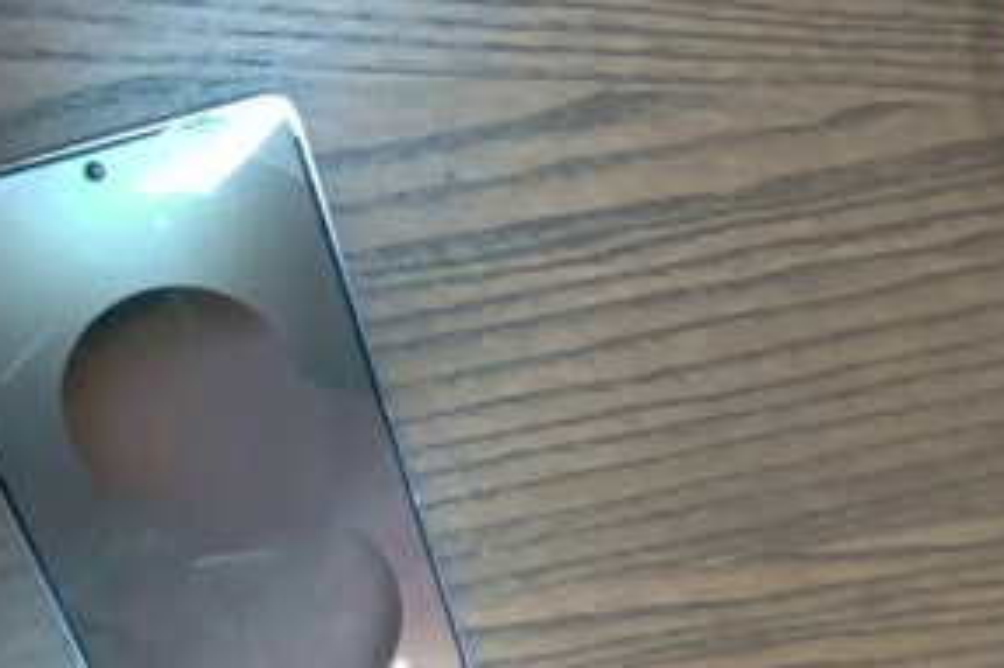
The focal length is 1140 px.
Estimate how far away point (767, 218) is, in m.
0.284
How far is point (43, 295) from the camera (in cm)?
21.3
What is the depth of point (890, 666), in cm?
35.0
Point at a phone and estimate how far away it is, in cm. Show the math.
Location: (117, 271)
Edges: (30, 549), (394, 435)
Span in pixels = sqrt((394 - 30)^2 + (549 - 435)^2) = 381 px
Real span ≈ 7.7 cm
Distance = focal length * real span / span in pixels = 1140 * 7.7 / 381 = 23.0 cm
